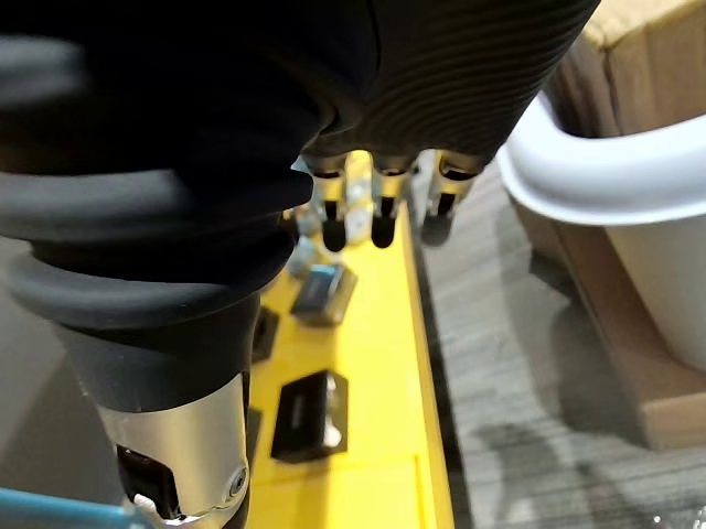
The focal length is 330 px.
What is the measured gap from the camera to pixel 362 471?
42.7cm

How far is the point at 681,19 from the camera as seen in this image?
0.115 meters

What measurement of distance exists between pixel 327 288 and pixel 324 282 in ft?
0.048

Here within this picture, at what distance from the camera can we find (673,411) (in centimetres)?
33.2

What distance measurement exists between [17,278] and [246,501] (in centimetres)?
7.2

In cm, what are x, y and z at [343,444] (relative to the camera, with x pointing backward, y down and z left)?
(-45.4, 22.7, 0.8)

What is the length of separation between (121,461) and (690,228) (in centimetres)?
24.7

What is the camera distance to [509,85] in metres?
0.064

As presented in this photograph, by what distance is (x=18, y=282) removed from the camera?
0.049 m

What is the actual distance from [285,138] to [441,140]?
0.139 feet

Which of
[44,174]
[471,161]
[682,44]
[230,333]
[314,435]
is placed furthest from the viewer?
[314,435]

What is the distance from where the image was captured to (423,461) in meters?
0.398

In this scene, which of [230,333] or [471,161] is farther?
[471,161]

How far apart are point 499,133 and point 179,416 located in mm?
92

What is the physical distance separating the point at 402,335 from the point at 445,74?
466mm

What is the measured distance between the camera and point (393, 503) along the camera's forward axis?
38.3cm

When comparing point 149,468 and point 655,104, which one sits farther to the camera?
point 655,104

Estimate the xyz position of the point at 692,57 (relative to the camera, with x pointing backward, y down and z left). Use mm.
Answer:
(-123, -85, -131)

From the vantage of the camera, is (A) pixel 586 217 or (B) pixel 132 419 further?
(A) pixel 586 217

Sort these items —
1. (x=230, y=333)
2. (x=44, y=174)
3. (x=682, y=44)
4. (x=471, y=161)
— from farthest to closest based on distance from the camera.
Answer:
(x=682, y=44) → (x=471, y=161) → (x=230, y=333) → (x=44, y=174)

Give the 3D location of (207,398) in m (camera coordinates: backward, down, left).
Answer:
(-0.063, 0.023, 0.027)

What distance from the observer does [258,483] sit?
511 mm

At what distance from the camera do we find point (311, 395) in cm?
48.8
